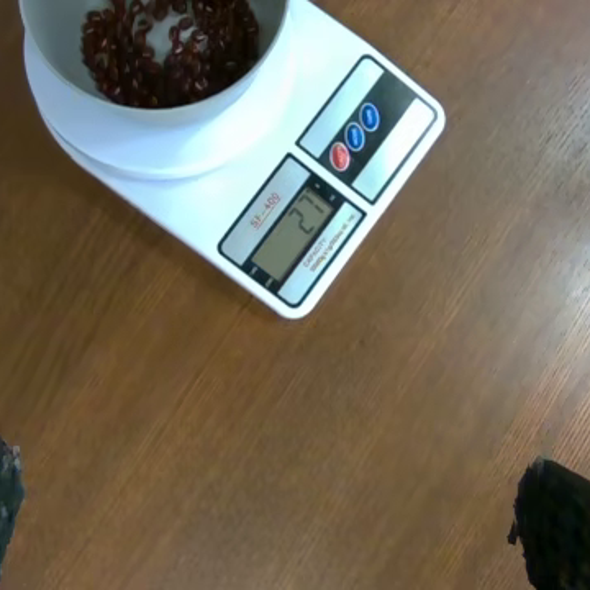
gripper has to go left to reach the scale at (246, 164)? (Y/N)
Y
